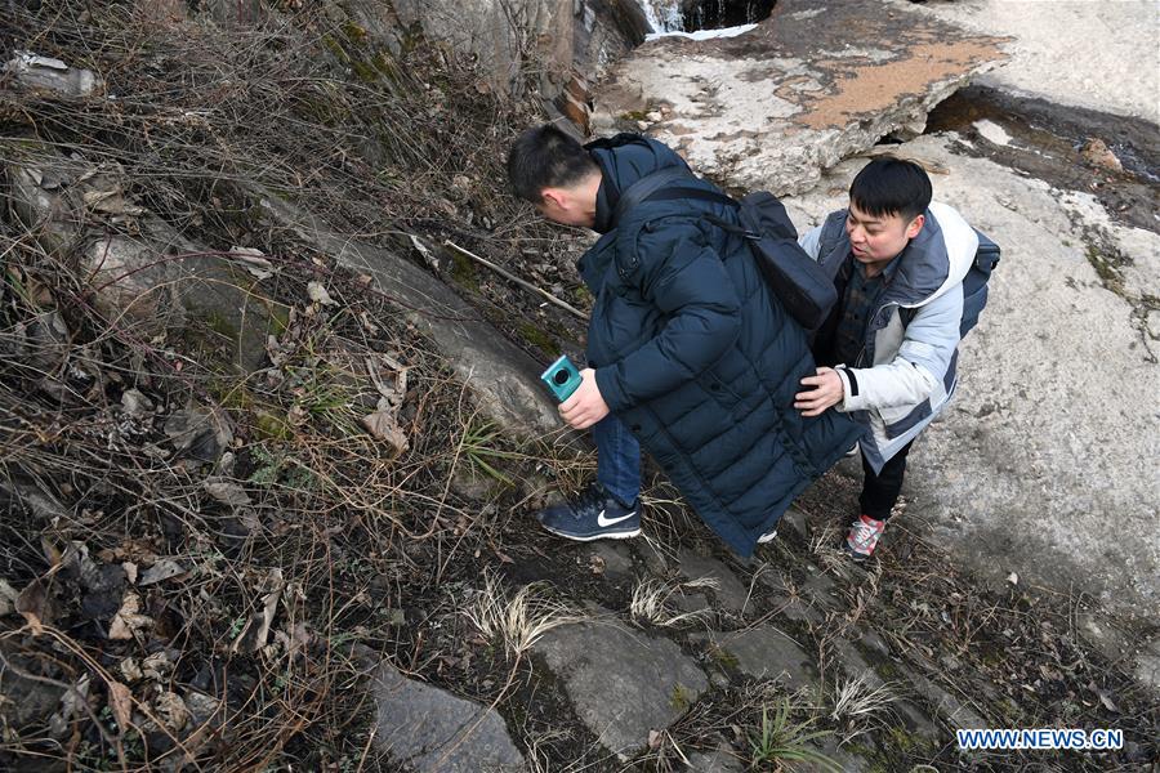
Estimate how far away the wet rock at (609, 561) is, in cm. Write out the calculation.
Opposite edges: (590, 560), (632, 560)
Real span: about 15.6 cm
Span in the image = 632 - 590 = 42 px
Focal length: about 720 px
Depth = focal length * real span / span in the image = 720 * 15.6 / 42 = 267.4 cm
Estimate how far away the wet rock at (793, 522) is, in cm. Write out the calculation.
Opposite edges: (796, 506), (796, 536)
Real span: about 14.2 cm
Span in the image = 536 - 506 = 30 px
Depth = focal length * real span / span in the image = 720 * 14.2 / 30 = 340.8 cm
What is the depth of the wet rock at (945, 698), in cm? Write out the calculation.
Opposite edges: (898, 665), (982, 728)
Real span: about 40.6 cm
Span in the image = sqrt((982 - 898)^2 + (728 - 665)^2) = 105 px
Depth = focal length * real span / span in the image = 720 * 40.6 / 105 = 278.4 cm
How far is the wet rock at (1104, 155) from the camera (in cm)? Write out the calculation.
Opposite edges: (1088, 138), (1120, 172)
Real span: about 38.2 cm
Span in the image = sqrt((1120 - 1088)^2 + (172 - 138)^2) = 47 px
Depth = focal length * real span / span in the image = 720 * 38.2 / 47 = 585.2 cm
